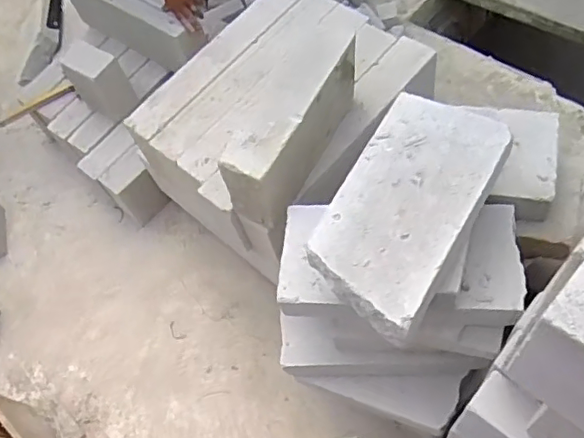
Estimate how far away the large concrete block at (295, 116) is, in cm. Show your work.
Edge pixels: (345, 31), (238, 216)
Actual size ≈ 43.3 cm
Size in pixels = sqrt((345 - 238)^2 + (216 - 31)^2) = 214 px
Focal length ≈ 570 px
Distance from the camera = focal length * actual size / size in pixels = 570 * 43.3 / 214 = 115.3 cm
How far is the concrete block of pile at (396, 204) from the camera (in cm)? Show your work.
Edge pixels: (486, 116), (373, 328)
Actual size ≈ 36.8 cm
Size in pixels = sqrt((486 - 373)^2 + (328 - 116)^2) = 240 px
Distance from the camera = focal length * actual size / size in pixels = 570 * 36.8 / 240 = 87.4 cm
